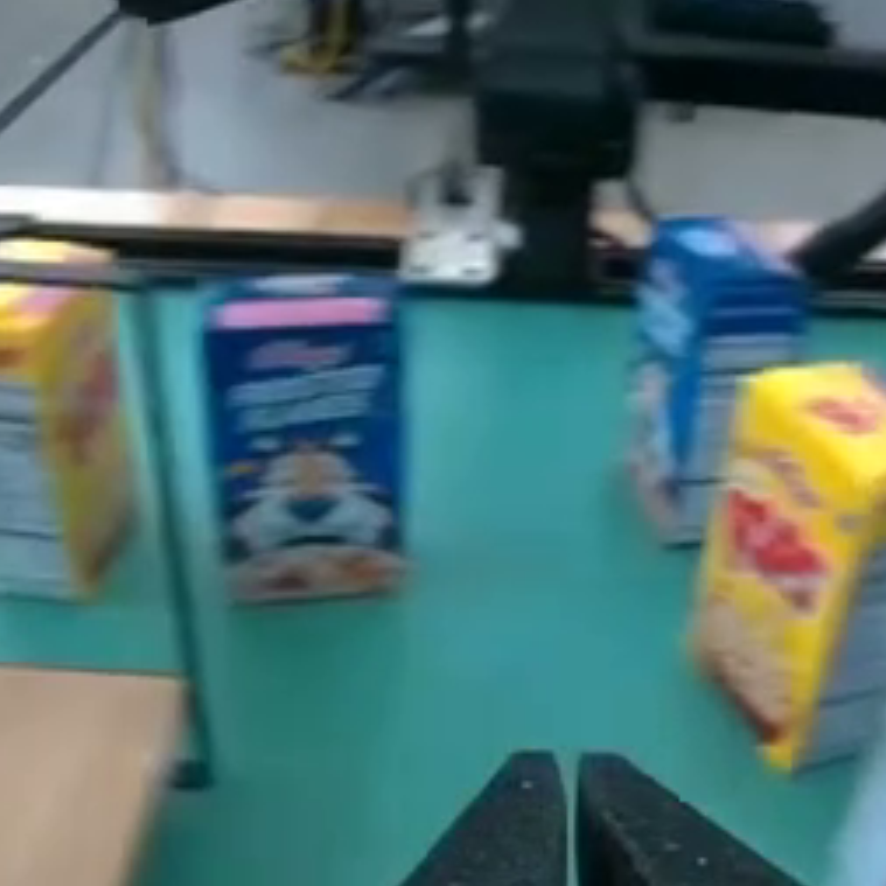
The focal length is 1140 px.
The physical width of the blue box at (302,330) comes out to 6.8 centimetres.
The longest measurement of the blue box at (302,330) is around 12.4 centimetres.
